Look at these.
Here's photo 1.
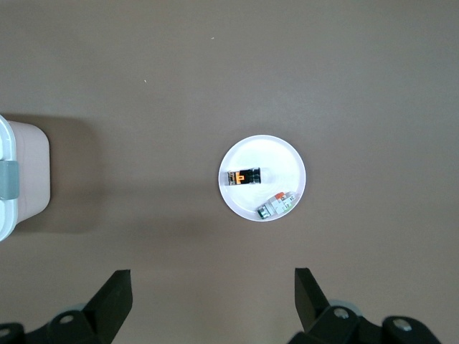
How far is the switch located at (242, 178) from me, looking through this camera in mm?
565 mm
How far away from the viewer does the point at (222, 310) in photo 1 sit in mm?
635 mm
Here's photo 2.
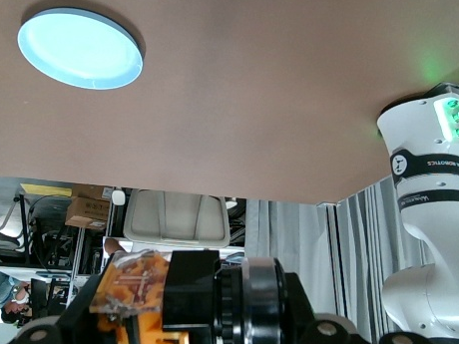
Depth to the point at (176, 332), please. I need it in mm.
126 mm
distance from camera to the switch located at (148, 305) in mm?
125 mm
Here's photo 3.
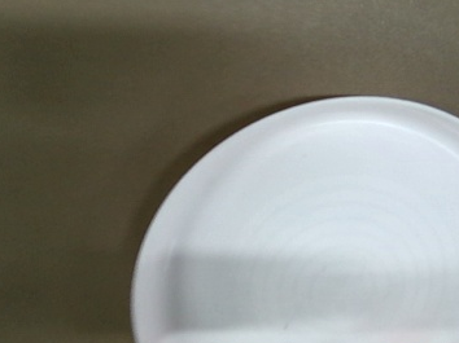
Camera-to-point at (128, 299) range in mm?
229 mm
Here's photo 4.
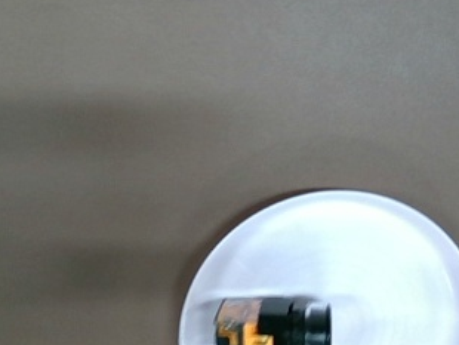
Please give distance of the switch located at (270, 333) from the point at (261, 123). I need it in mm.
120 mm
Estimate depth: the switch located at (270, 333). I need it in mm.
316 mm
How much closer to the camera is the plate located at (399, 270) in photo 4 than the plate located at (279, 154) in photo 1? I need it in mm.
247 mm
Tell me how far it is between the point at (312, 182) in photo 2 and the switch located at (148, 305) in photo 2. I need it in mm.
1087 mm
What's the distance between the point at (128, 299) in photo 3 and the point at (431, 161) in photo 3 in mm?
146 mm
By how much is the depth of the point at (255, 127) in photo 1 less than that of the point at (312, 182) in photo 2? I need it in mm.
585 mm
